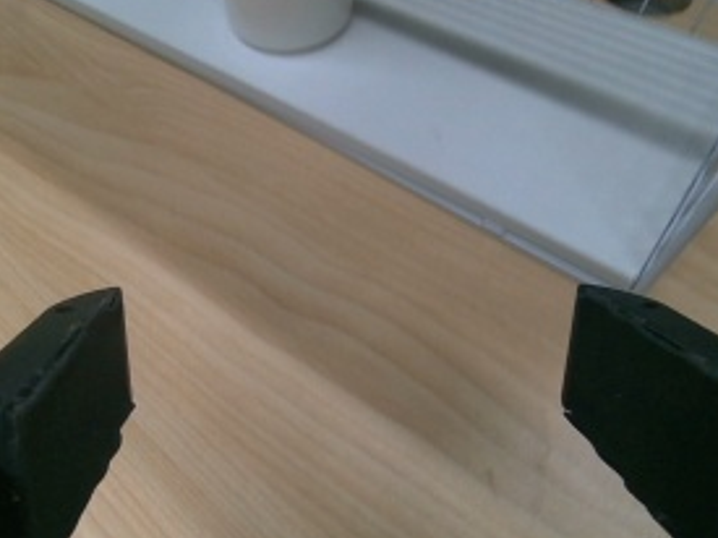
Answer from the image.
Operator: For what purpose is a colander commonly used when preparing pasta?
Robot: A colander is used to drain the cooking water from the pasta.
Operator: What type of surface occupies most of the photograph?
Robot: A light wood-grain surface.
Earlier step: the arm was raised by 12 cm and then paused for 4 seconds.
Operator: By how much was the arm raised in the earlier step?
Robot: The arm was raised by 12 cm.
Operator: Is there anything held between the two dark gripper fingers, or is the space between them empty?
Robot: The space is empty.
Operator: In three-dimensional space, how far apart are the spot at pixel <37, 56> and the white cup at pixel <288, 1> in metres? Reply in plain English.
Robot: The spot at pixel <37, 56> and the white cup at pixel <288, 1> sit about 0.157 meters from each other.
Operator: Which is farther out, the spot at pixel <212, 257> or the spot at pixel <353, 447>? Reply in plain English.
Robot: When the spot at pixel <212, 257> and the spot at pixel <353, 447> are compared by camera distance, the farther is the spot at pixel <212, 257>.
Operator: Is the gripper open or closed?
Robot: It is open.
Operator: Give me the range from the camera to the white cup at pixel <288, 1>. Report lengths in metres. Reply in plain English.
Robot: The white cup at pixel <288, 1> is at a depth of 0.256 meters.
